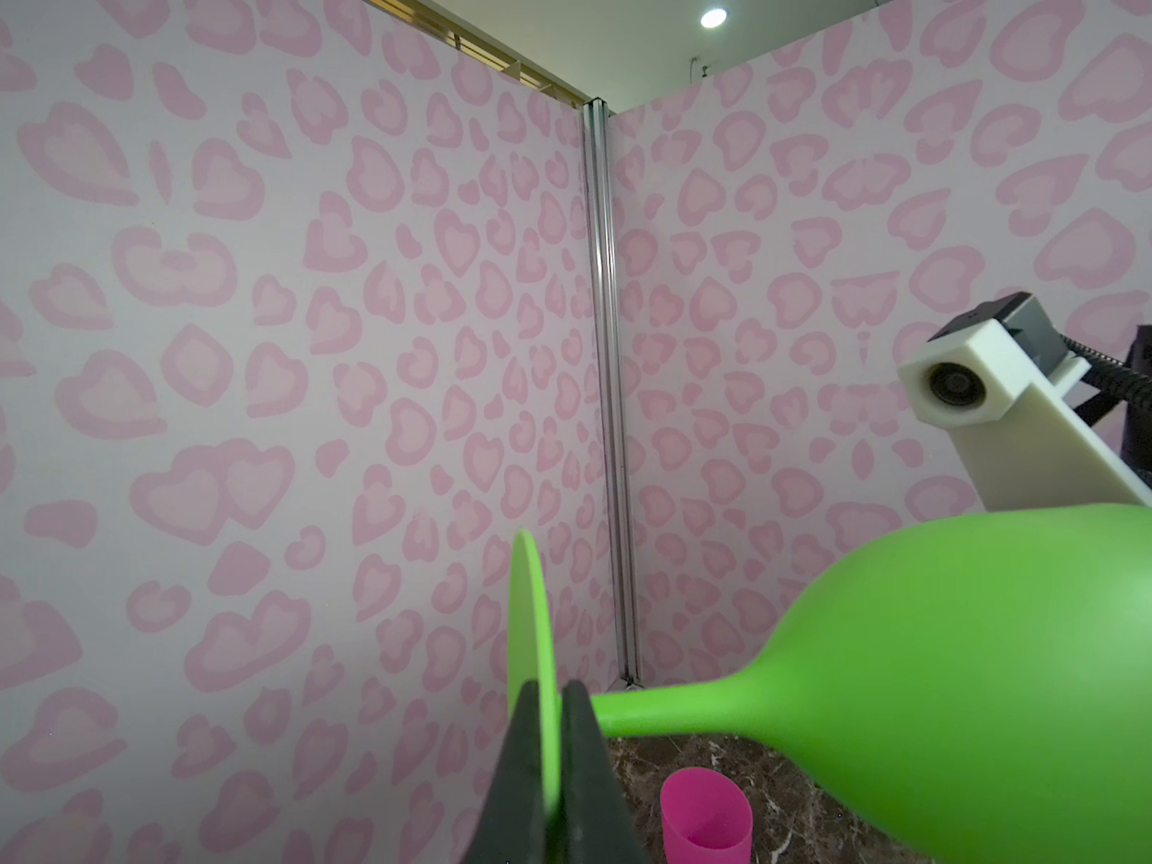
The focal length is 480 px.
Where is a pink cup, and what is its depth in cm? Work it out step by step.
Position in the image: (705, 808)
Opposite edges: (662, 815), (752, 815)
Span in the image = 752 − 662 = 90 px
Physical span ≈ 8.5 cm
Depth = focal length × physical span / span in the image = 480 × 8.5 / 90 = 45.3 cm
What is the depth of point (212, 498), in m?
0.409
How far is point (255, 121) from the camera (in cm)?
43.3
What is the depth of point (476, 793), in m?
0.641
